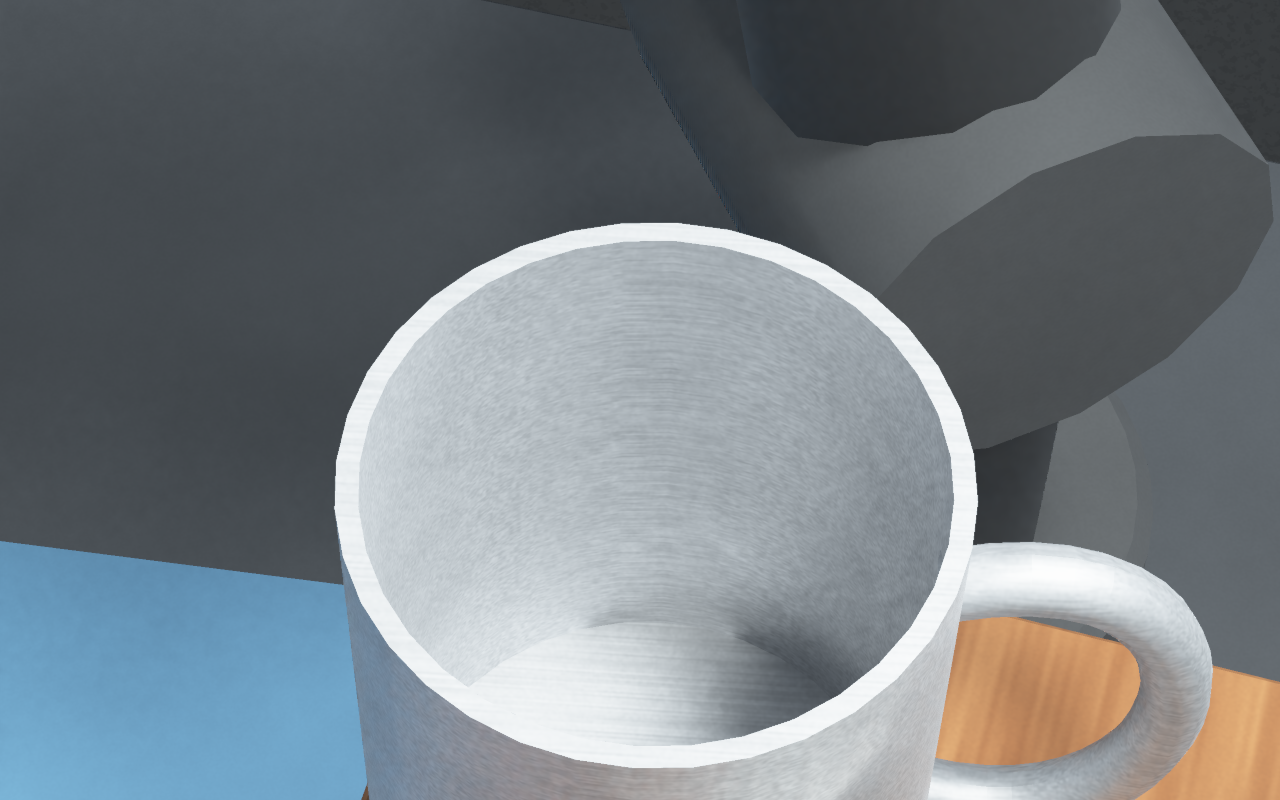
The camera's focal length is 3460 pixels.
How far would I have to move to get from the spot at (x=1099, y=299) to the mug at (x=697, y=544) in a straight line?
14.1 cm
The mug at (x=697, y=544) is how far from the camera?
52.8 cm
Which of the spot at (x=1079, y=449) or the spot at (x=1060, y=401) is the shorter distance from the camera?
the spot at (x=1060, y=401)
how far away is the spot at (x=1241, y=236) from the camera in this shot
64.3 cm
